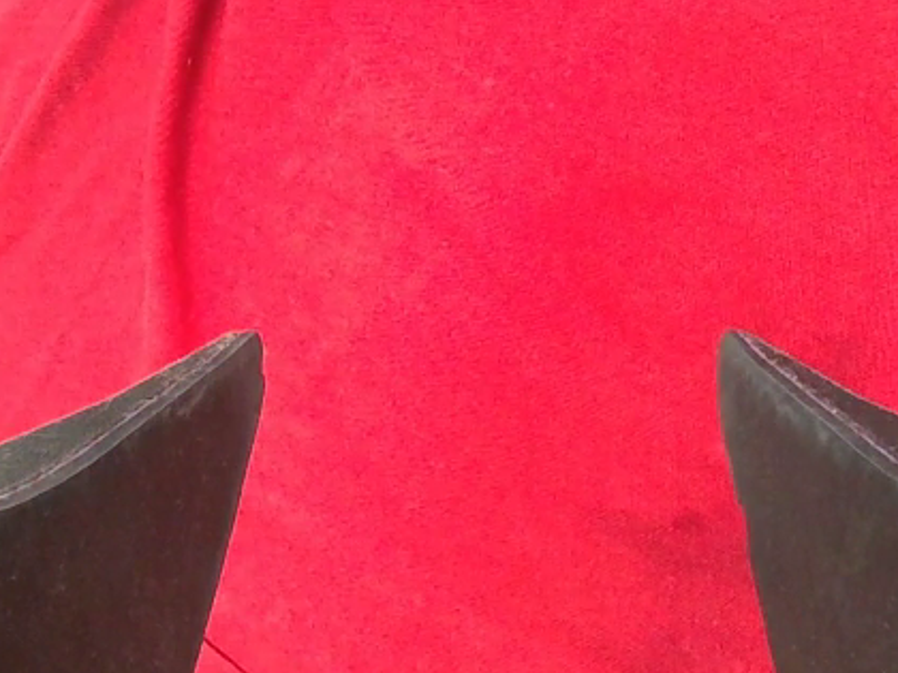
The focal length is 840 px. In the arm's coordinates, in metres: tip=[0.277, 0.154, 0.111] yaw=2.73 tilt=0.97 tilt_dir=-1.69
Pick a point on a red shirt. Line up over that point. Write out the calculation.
Red shirt: at (490, 63)
Going straight down, the gripper lands at: (622, 324)
Gap right in the picture ≈ -0.040 m
Gap up in the picture ≈ 0.077 m
Picture right, in the arm's axes = (cos(yaw), sin(yaw)) = (cos(2.73), sin(2.73)) = (-0.916, 0.400)
Picture up, in the arm's axes = (-sin(yaw), cos(yaw)) = (-0.400, -0.916)
Move = gap right × picture right + gap up × picture up = -0.040 × (-0.916, 0.400) + 0.077 × (-0.400, -0.916) = (0.006, -0.087) m
Goal = tip + move = (0.277, 0.154) + (0.006, -0.087) = (0.283, 0.067) m
Length of the move = √(0.006² + (-0.087)²) = 0.087 m
Lined up before moving (within 0.02 m)? 0.087 ≥ 0.02, so no
